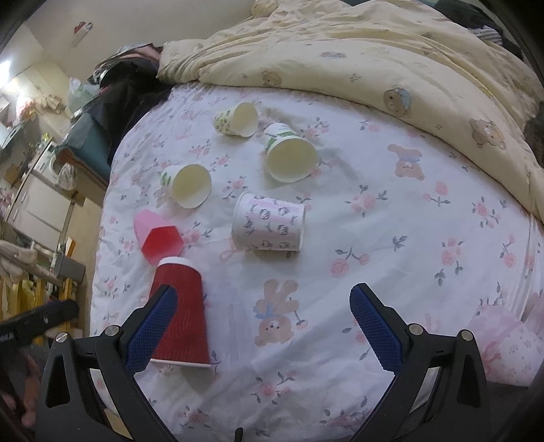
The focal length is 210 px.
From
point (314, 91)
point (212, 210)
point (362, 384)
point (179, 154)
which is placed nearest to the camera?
point (362, 384)

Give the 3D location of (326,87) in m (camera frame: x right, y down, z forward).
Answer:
(0.105, -0.254, 0.332)

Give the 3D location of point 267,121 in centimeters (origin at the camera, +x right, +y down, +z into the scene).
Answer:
(-0.7, -19.7, 38.8)

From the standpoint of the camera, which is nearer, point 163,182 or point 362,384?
point 362,384

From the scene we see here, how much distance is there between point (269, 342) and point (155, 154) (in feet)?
1.594

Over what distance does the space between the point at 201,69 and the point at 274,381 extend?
81.7 cm

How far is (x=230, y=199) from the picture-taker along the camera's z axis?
318 mm

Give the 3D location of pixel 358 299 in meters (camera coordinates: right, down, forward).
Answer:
(0.047, 0.042, 0.101)

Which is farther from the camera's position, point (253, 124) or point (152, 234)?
point (253, 124)

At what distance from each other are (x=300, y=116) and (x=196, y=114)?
31.0 centimetres

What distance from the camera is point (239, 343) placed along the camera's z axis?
209 millimetres

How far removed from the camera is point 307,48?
0.363 meters

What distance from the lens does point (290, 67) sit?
0.352 m

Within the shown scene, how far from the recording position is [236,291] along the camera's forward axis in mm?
245

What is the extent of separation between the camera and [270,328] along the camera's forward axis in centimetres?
20.9

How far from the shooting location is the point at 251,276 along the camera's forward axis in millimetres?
249

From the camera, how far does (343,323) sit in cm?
18.7

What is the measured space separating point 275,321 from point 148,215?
24.6 cm

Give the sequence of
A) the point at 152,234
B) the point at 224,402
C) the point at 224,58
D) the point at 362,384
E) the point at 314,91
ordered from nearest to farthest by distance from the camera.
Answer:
1. the point at 362,384
2. the point at 224,402
3. the point at 152,234
4. the point at 314,91
5. the point at 224,58

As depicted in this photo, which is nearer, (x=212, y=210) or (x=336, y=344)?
(x=336, y=344)

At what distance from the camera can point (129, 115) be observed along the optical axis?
26.74 inches

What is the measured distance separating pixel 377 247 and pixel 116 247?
1.466 ft

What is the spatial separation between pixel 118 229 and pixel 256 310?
0.350m
